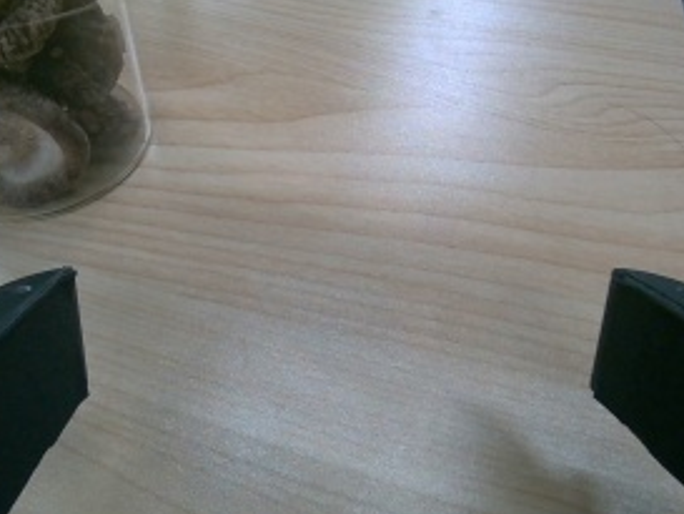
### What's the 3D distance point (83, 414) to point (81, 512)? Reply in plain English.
That's roughly 1.8 cm.

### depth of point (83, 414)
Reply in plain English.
Close to 10.5 cm.

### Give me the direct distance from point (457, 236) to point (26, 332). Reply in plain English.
I'd say 10.4 cm.

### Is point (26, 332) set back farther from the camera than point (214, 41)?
no

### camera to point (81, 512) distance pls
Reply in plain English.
Approximately 9.5 cm.

